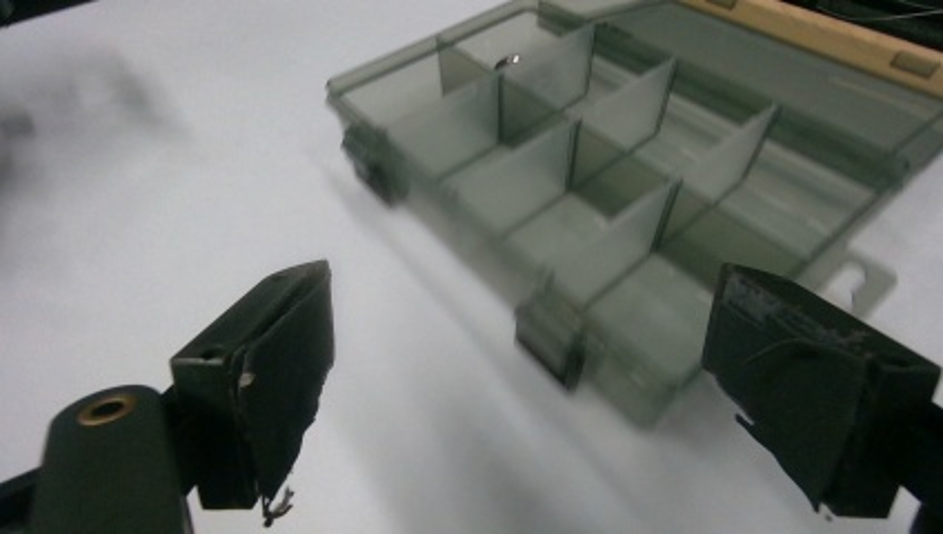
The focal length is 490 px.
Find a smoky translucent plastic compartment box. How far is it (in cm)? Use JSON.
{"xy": [652, 105], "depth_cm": 22.5}
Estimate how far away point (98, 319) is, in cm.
20.1
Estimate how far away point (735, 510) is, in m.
0.141
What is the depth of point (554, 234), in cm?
21.0
